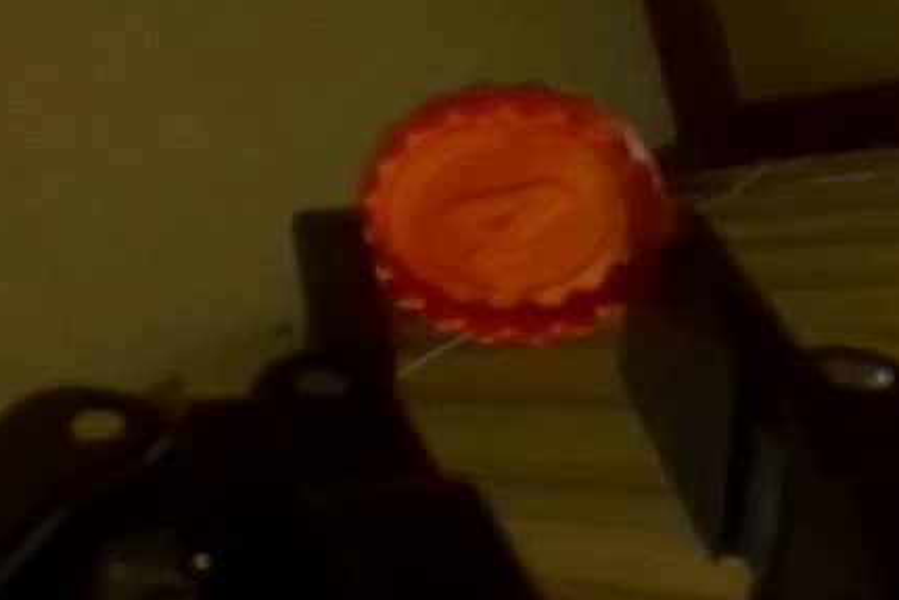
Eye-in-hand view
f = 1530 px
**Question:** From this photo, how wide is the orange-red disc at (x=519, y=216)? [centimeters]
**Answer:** approximately 3.1 cm

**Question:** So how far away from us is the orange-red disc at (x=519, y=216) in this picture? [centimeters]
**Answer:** approximately 15.6 cm

